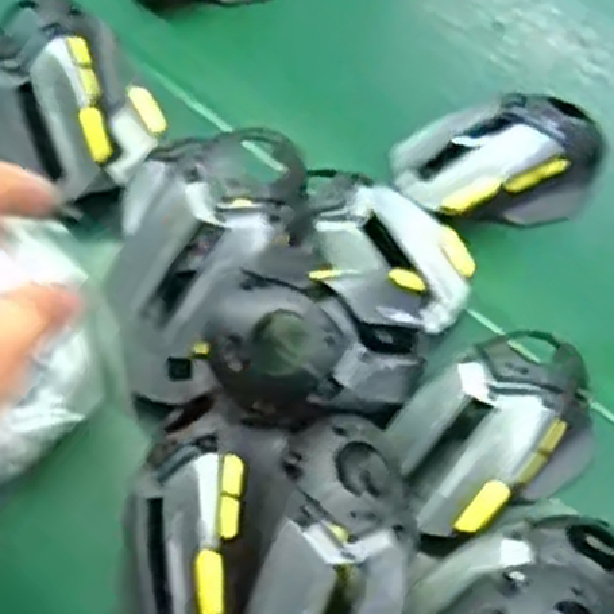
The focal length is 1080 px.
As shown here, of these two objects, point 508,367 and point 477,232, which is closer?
point 508,367

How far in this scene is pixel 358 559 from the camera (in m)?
0.43

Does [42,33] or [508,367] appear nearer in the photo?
[508,367]

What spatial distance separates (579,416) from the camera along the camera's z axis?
488 millimetres

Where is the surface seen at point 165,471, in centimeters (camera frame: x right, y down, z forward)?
(-6.0, 6.9, 45.0)

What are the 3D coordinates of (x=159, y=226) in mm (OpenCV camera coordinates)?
(-67, -37, 490)

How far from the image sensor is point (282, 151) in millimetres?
516

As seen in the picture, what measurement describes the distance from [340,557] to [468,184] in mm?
221

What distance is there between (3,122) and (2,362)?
28.3 cm

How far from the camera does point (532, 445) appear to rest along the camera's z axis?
1.555 feet

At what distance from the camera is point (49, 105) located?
0.55 meters

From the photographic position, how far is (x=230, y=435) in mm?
457

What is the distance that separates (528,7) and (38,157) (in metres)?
0.31

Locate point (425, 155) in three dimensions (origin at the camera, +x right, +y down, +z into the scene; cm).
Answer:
(6.2, -7.9, 58.0)

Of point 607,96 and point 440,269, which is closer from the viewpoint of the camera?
point 440,269

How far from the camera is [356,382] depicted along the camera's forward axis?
1.531ft

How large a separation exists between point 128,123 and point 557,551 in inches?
12.26

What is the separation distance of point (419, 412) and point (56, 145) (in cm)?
23.0

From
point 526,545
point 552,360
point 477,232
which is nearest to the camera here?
point 526,545

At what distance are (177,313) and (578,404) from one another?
0.606 ft

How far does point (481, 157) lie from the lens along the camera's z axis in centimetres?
56.7

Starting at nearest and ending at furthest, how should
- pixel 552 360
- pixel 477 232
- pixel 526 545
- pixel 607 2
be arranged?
1. pixel 526 545
2. pixel 552 360
3. pixel 477 232
4. pixel 607 2

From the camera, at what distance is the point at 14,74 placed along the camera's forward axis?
1.855ft
